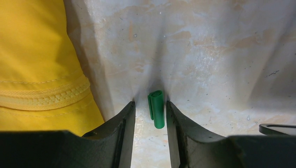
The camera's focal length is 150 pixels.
Q: open gripper how much for the green marker cap at column 156, row 109? In cm, please.
A: 1.5 centimeters
